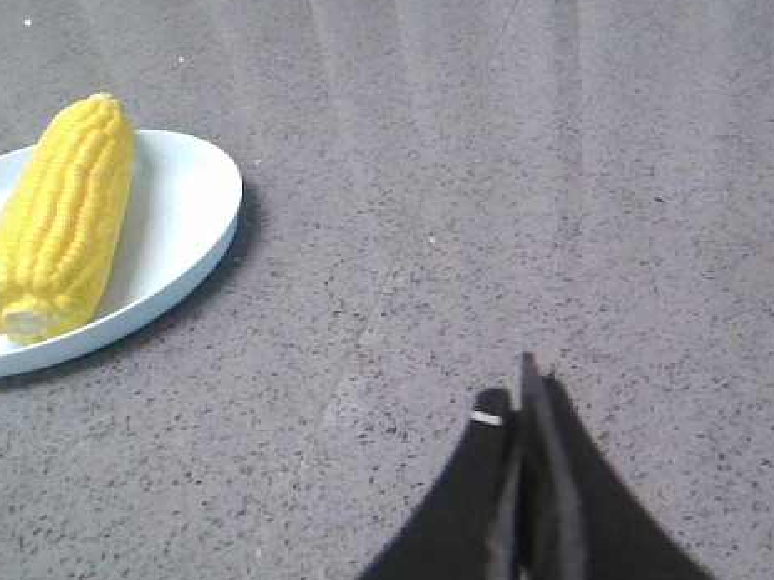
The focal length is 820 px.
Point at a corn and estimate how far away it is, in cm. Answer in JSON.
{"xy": [49, 251], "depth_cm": 35.3}
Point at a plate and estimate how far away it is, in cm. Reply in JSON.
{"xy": [178, 229], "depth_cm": 42.5}
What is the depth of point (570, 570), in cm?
7.1
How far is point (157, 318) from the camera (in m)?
0.375
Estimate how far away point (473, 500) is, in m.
0.083
